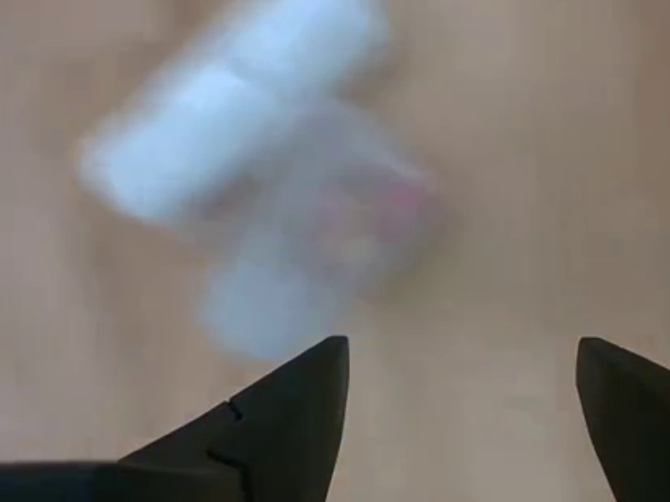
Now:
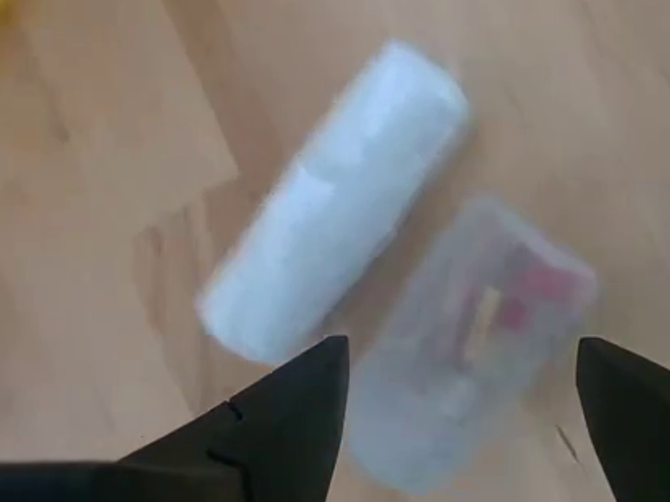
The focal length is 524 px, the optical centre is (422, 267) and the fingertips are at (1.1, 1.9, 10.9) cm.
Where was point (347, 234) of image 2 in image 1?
[248, 124]
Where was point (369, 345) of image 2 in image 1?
[243, 223]
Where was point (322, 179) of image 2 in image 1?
[228, 70]
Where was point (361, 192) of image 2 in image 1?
[261, 91]
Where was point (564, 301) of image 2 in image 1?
[417, 215]
